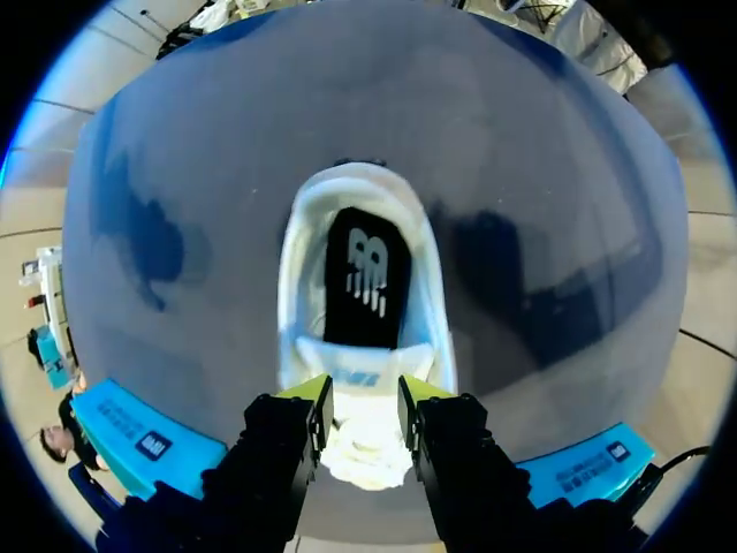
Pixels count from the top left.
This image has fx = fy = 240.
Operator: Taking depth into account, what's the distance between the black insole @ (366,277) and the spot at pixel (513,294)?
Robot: 14.5 centimeters.
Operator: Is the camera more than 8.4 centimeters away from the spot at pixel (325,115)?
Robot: Yes.
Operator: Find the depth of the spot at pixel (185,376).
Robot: 23.7 centimeters.
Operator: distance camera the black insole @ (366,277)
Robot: 16.5 centimeters.
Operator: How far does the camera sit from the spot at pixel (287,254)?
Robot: 12.3 centimeters.
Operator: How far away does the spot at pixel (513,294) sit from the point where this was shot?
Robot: 20.2 centimeters.
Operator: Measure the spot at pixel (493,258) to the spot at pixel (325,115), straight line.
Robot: 20.3 centimeters.
